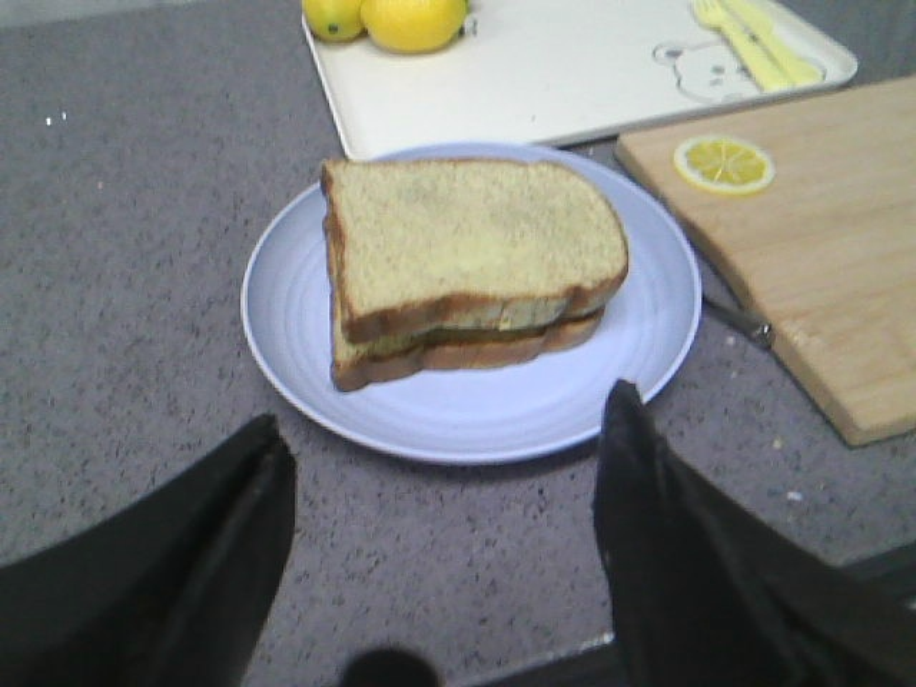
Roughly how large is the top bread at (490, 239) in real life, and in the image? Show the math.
Real span ≈ 14.2 cm
Edges: (329, 252), (622, 229)
Span in pixels = sqrt((622 - 329)^2 + (252 - 229)^2) = 294 px
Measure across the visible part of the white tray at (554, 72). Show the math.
Real span ≈ 38.5 cm
Edges: (323, 86), (846, 50)
Span in pixels = sqrt((846 - 323)^2 + (86 - 50)^2) = 524 px
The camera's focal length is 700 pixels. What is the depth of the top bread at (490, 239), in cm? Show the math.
Distance from the camera = focal length * real span / span in pixels = 700 * 14.2 / 294 = 33.8 cm
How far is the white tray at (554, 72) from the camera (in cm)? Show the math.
Distance from the camera = focal length * real span / span in pixels = 700 * 38.5 / 524 = 51.4 cm
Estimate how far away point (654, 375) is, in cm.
31.3
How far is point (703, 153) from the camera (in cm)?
42.7
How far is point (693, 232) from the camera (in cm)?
39.2
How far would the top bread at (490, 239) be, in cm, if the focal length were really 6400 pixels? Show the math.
Distance from the camera = focal length * real span / span in pixels = 6400 * 14.2 / 294 = 309.1 cm
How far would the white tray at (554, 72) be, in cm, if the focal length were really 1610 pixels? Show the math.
Distance from the camera = focal length * real span / span in pixels = 1610 * 38.5 / 524 = 118.3 cm
